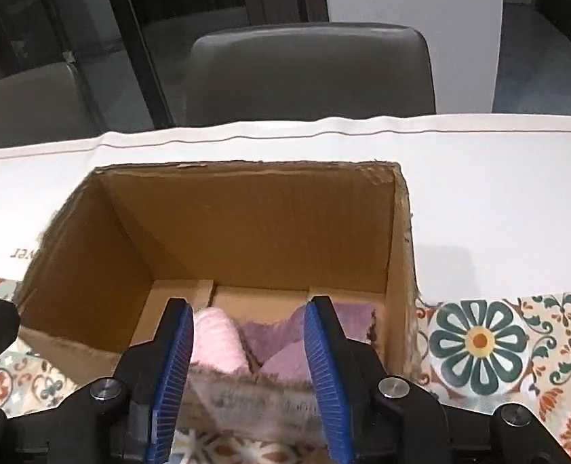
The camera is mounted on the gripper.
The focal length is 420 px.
### From this vantage point, how far off is the open cardboard box located at (241,221), in mm?
310 mm.

### Estimate how far from the lens pixel (7,258) is. [mm]
455 mm.

### How far does the camera sit from pixel (102,342), in mm?
308 mm.

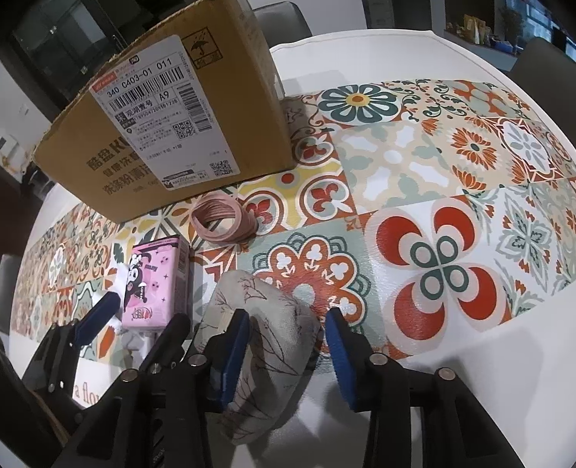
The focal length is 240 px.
### From this vantage point, how far off is pixel (131,290), in mm?
146 mm.

### Estimate how far from the lens the grey printed pouch located at (267,334) is. [mm]
108 mm.

### How far does the camera sit from pixel (95,334), in mm?
126 mm.

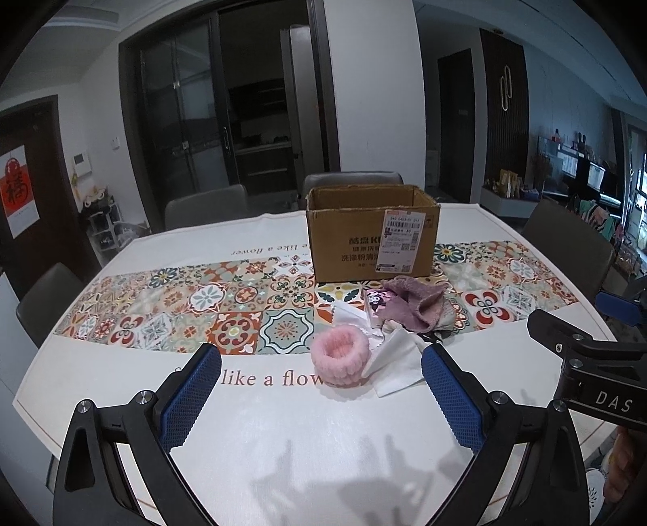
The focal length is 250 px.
### From this vantage point, how far off is the open cardboard box located at (370,232), in mm?
409 mm.

### Estimate how far from the lens pixel (297,294) is. [mm]
460 mm.

### How far does the camera sit from the white cloth located at (394,366), in mm?
296 mm.

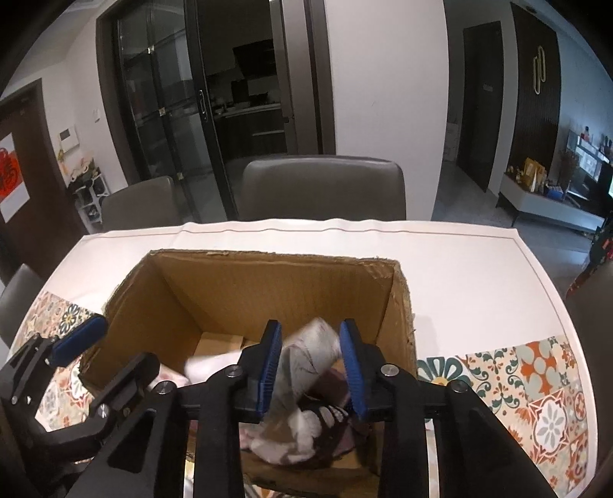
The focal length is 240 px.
### From this vantage point, how far off is pixel (489,384), in mm?
197 mm.

### Estimate how far from the lens pixel (269,309) is. [mm]
216 mm.

### How far does the camera sit from pixel (491,387), in mm?
193 mm.

